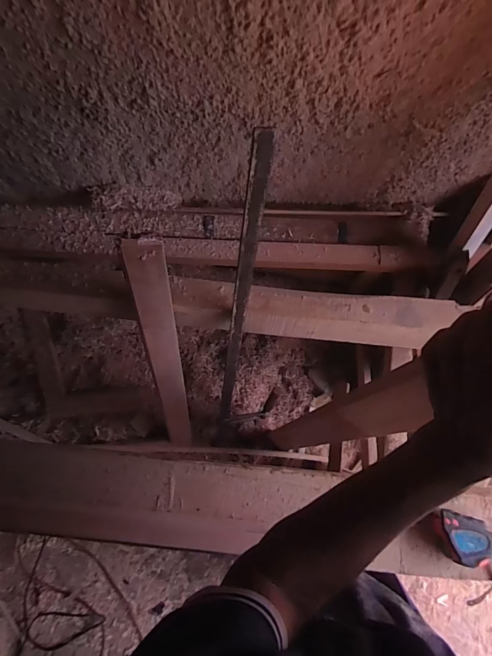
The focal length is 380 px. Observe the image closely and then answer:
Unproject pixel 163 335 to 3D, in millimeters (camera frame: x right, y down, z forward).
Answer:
(-164, 15, 753)

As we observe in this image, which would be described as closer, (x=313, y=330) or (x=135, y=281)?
(x=135, y=281)

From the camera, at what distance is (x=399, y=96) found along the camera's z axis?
616mm

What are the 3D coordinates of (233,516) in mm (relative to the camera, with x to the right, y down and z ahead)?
(-21, 312, 626)

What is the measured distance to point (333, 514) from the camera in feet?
1.159

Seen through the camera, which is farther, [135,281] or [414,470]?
[135,281]

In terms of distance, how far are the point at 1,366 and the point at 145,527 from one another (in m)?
0.846

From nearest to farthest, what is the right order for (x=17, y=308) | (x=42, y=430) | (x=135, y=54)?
(x=135, y=54), (x=17, y=308), (x=42, y=430)

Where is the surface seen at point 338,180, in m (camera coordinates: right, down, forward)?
(0.201, -0.322, 0.824)

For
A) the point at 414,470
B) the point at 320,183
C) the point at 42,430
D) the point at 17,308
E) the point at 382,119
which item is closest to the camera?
the point at 414,470

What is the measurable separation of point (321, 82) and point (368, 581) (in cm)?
75.6

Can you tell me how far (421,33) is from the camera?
52.3 cm

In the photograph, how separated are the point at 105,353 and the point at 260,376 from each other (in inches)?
19.52

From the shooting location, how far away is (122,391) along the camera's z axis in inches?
45.49

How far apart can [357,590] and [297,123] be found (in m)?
0.724

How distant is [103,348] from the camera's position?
1.163 metres

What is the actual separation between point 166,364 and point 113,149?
17.81 inches

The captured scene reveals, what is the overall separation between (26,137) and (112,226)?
22.1 centimetres

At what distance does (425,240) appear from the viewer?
0.859m

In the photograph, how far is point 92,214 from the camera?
2.767 ft

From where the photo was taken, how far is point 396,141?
708 mm

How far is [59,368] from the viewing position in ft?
3.784

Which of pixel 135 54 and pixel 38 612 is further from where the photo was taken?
pixel 38 612
